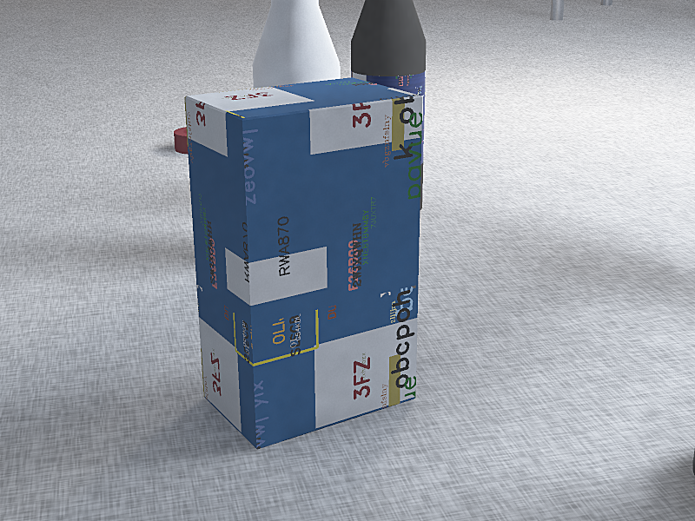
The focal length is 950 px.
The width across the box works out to eleven centimetres.
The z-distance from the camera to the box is forty-three centimetres.
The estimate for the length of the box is seventeen centimetres.
